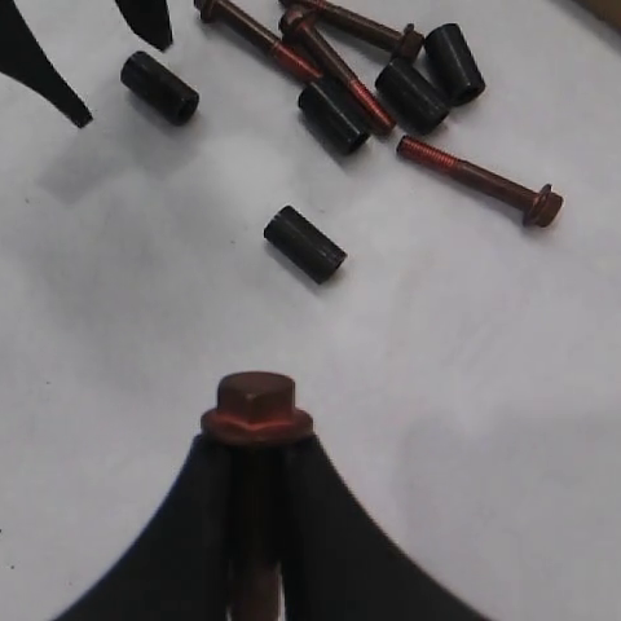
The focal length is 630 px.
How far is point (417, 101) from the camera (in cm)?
28.7
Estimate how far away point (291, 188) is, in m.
0.290
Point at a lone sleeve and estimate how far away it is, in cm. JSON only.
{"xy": [159, 87], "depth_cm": 28.5}
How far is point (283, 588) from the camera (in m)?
0.104
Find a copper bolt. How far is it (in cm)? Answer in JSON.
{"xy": [256, 412], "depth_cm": 10.4}
